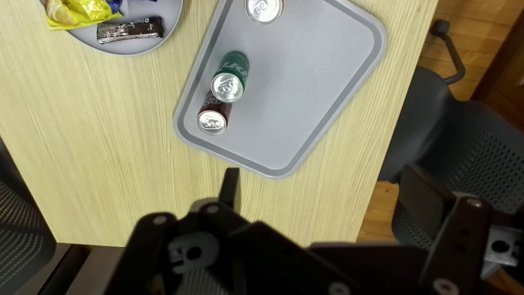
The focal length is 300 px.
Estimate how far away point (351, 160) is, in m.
0.692
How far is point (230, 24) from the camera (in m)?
0.548
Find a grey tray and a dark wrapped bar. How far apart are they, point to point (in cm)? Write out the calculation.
Grey tray: at (294, 81), depth ≈ 59.9 cm
Dark wrapped bar: at (131, 29), depth ≈ 55.3 cm
Gap in the image plane ≈ 31.7 cm
Depth gap = 59.9 - 55.3 = 4.6 cm
Straight-line distance = √(gap in the image plane² + depth gap²) = √(31.7² + 4.6²) = 32.0 cm
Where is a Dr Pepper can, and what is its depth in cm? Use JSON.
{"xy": [212, 119], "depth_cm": 53.2}
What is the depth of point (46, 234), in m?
1.050
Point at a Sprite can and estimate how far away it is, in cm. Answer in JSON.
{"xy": [227, 84], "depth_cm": 49.7}
